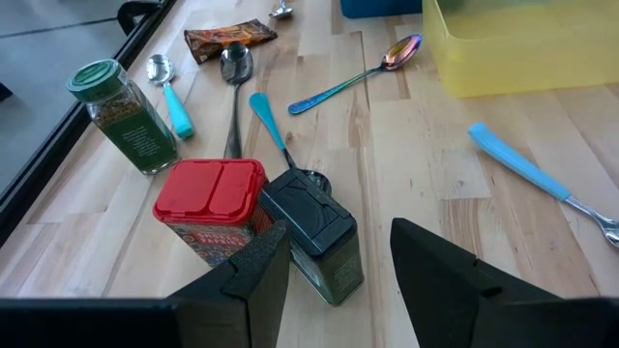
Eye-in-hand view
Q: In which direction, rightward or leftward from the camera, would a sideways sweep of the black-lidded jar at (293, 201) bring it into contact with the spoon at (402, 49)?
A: rightward
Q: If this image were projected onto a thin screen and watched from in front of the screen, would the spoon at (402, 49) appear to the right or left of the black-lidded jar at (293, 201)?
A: right
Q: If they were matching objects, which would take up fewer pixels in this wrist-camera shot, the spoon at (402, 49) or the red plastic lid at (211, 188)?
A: the spoon
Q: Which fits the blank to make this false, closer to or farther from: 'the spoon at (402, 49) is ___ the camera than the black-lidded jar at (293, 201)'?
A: closer to
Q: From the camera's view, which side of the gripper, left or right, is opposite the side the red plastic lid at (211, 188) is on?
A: right
